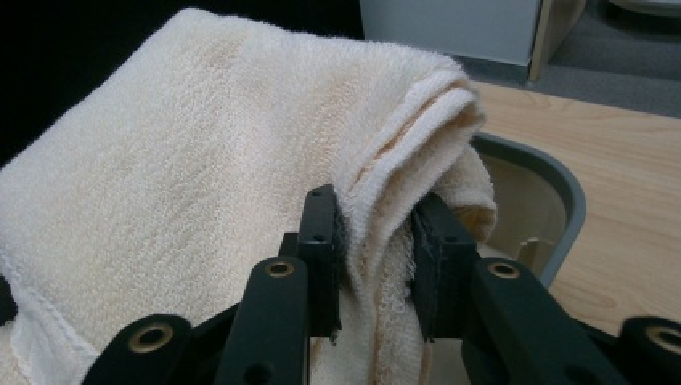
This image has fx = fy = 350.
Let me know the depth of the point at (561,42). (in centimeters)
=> about 137.4 cm
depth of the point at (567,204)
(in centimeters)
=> about 15.5 cm
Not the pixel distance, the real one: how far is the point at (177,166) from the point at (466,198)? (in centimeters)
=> about 9.4 cm
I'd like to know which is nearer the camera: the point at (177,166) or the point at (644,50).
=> the point at (177,166)
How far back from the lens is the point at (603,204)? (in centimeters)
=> about 24.2 cm
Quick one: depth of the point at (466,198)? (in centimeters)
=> about 9.7 cm
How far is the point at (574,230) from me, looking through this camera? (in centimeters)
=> about 14.0 cm
